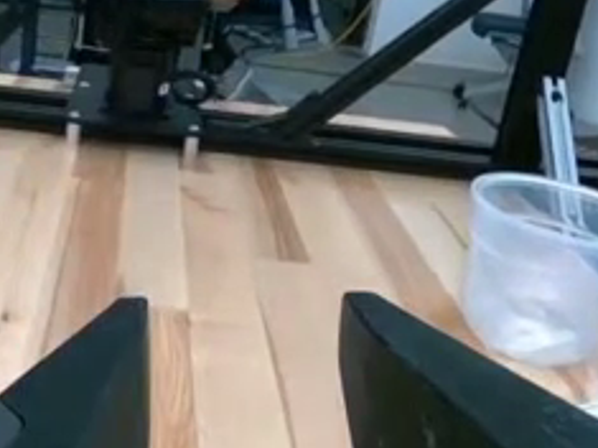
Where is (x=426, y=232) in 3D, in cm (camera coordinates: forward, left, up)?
(67.9, -9.8, -0.6)

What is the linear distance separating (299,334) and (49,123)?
0.37 m

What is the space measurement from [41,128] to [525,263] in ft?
1.47

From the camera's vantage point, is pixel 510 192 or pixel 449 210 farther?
pixel 449 210

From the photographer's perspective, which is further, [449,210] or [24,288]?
[449,210]

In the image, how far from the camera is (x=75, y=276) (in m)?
0.49

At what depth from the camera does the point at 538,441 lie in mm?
71

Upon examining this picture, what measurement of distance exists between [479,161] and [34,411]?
0.78 metres

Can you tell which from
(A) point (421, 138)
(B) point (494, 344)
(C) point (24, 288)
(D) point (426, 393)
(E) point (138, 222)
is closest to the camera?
(D) point (426, 393)

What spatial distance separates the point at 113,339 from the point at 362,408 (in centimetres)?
3.1

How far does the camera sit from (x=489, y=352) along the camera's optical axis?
0.52m

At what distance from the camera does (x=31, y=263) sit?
497 millimetres

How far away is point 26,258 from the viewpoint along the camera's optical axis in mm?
499

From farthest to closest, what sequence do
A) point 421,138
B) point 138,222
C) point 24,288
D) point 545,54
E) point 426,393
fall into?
point 421,138
point 545,54
point 138,222
point 24,288
point 426,393

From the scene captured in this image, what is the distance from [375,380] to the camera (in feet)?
0.31

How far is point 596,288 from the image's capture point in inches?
19.29

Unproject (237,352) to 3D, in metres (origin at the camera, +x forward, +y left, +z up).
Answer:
(0.454, 0.035, -0.070)

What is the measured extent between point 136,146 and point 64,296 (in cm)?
29.1

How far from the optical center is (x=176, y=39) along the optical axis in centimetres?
71.7

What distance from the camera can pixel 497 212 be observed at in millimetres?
492

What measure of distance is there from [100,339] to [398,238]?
0.58m

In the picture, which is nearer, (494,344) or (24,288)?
(24,288)

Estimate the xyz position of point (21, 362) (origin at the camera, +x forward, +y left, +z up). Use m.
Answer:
(0.397, 0.138, -0.069)
